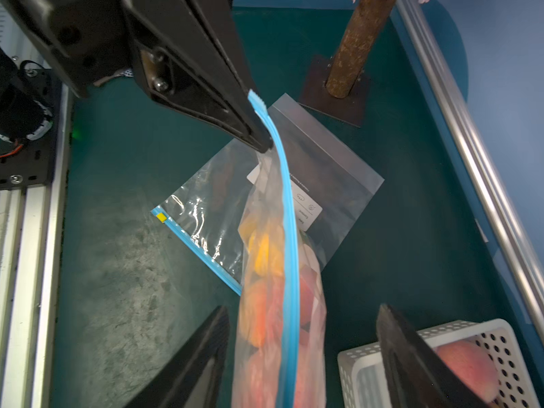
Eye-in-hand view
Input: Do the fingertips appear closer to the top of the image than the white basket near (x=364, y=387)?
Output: yes
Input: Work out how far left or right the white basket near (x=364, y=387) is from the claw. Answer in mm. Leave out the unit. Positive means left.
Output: -97
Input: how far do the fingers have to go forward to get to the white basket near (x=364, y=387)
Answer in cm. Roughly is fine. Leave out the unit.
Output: 13
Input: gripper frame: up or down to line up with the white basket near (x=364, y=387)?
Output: down
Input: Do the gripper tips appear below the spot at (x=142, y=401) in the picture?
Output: no
